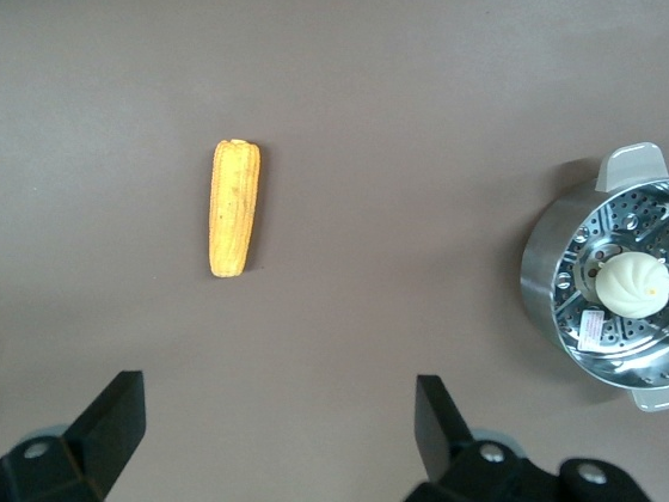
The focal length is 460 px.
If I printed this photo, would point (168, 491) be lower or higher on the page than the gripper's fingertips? Lower
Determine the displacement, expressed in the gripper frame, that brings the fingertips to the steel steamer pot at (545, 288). 0.270 metres to the right / 0.060 metres down / 0.339 metres forward
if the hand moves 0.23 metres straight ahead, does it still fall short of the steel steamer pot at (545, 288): Yes
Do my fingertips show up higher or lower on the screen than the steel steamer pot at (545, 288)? Lower
